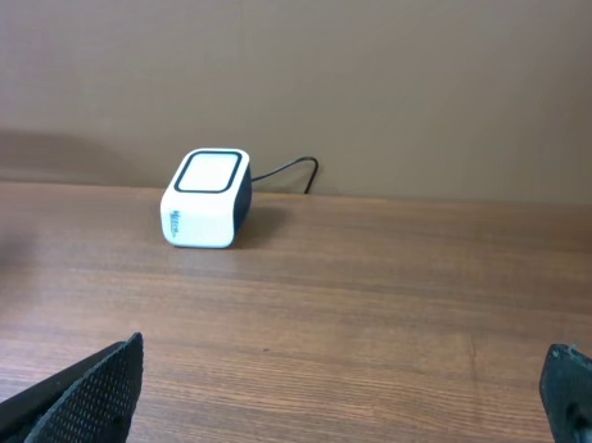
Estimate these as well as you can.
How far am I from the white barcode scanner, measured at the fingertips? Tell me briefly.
The white barcode scanner sits 423 mm from the gripper's fingertips.
